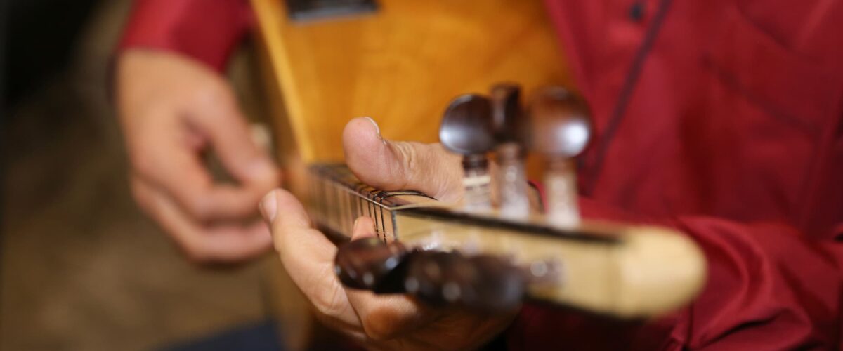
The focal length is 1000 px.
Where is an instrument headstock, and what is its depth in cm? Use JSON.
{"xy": [518, 229], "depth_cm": 41.0}
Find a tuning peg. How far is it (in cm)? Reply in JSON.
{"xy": [560, 149], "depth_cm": 40.1}
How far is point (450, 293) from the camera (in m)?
0.407
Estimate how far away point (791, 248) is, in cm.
54.4
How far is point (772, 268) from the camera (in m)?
0.521
